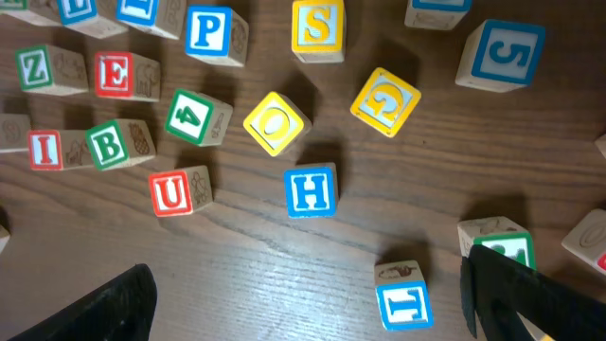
Before grasping the yellow cube near 276,123, should you move the gripper right? True or false? -> False
how much do we shift the wrist sideways to center the fingers on the small pale wooden cube near 15,126
Use mm. Roughly is fine. -> left by 238
Sideways, where's the block near 388,98 compared to the fingertips (mm)? Roughly is fine. -> right by 50
Tell me the up/down offset of the yellow cube near 276,123 relative to the end effector's line of sight in the wrist image. Use mm. Roughly is fine. -> up by 18
How far ahead, along the approach direction, is the small pale wooden cube near 15,126 from the gripper fingers (mm)? Roughly is fine. -> 171
